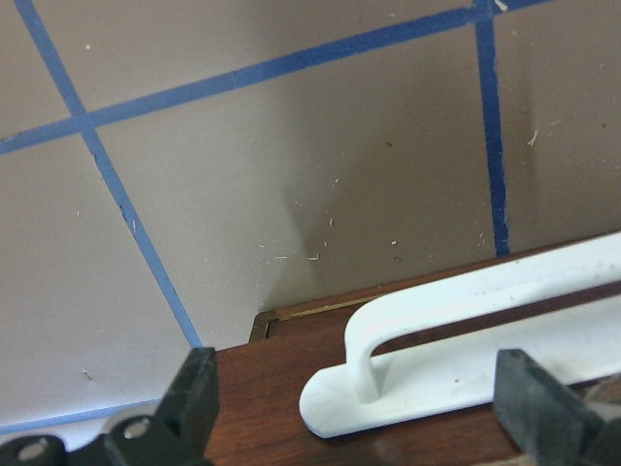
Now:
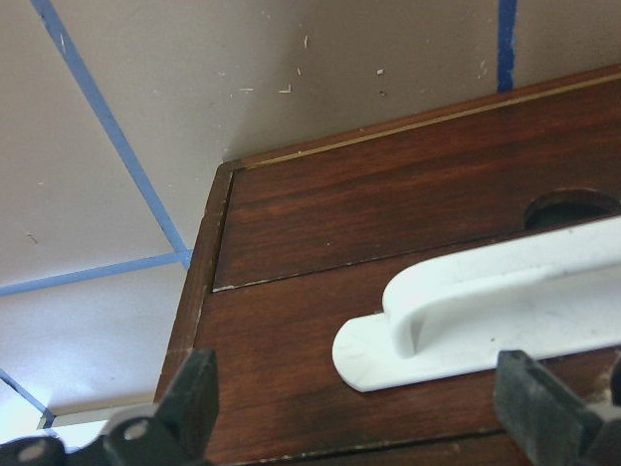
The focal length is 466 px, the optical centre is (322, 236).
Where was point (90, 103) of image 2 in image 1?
[150, 268]
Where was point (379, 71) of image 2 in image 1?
[393, 242]
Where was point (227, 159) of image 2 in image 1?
[263, 310]
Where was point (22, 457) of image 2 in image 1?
on the gripper
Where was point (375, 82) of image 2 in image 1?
[390, 250]
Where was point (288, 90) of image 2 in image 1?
[316, 257]
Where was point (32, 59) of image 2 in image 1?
[108, 237]
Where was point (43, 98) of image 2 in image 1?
[113, 265]
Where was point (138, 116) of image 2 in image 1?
[190, 278]
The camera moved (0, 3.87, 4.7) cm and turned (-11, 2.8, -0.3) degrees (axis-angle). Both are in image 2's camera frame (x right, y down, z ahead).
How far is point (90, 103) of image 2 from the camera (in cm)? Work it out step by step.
Same point in image 1: (150, 268)
Lens distortion: small
Corrected for the turn = (150, 268) rotated by (11, -2.8, 0.3) degrees = (123, 177)
Parallax in y = 177 − 103 = 74 px
Pixels from centre = 177 − 236 = -59 px
Depth = (focal length × move down − pixels from centre × move ahead) ÷ parallax = (466 × 3.87 − (-59) × 4.7) ÷ 74 = (1803.42 − (-277.3)) ÷ 74 = 2080.72 ÷ 74 = 28.1 cm
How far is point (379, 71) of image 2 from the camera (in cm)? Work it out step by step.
Same point in image 1: (393, 242)
Lens distortion: small
Corrected for the turn = (393, 242) rotated by (11, -2.8, 0.3) degrees = (371, 152)
Parallax in y = 152 − 71 = 81 px
Pixels from centre = 152 − 236 = -84 px
Depth = (focal length × move down − pixels from centre × move ahead) ÷ parallax = (466 × 3.87 − (-84) × 4.7) ÷ 81 = (1803.42 − (-394.8)) ÷ 81 = 2198.22 ÷ 81 = 27.1 cm
